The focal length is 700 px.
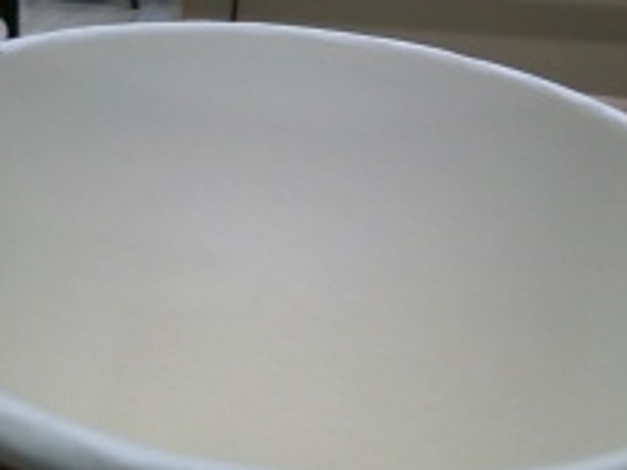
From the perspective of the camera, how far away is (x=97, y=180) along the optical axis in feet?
0.32

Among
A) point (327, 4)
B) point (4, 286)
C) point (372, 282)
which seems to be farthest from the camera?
point (327, 4)

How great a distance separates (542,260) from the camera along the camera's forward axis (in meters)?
0.10

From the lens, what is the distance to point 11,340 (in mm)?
90

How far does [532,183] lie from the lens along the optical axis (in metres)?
0.10

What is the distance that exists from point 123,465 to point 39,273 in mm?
60

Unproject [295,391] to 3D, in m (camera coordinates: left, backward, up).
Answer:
(0.003, -0.118, -0.026)

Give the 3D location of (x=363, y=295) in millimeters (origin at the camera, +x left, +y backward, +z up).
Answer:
(-7, -113, -10)

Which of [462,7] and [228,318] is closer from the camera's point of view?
[228,318]

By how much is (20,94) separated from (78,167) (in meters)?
0.01

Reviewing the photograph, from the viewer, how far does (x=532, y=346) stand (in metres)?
0.10

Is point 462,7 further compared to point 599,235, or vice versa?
point 462,7

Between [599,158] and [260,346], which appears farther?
[260,346]

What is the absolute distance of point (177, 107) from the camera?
0.10m

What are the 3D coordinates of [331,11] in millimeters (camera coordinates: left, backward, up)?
(-34, -1586, 501)

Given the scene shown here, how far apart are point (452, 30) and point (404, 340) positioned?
1.61 m

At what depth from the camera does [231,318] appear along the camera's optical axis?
4.54 inches

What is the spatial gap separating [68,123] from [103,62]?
0.01 metres

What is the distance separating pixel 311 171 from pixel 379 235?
0.047 ft

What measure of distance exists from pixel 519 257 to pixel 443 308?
0.01 meters

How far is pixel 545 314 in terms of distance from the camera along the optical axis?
3.74 inches

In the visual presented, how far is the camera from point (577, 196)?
0.09m

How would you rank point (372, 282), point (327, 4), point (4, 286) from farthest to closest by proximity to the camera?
point (327, 4) > point (372, 282) > point (4, 286)
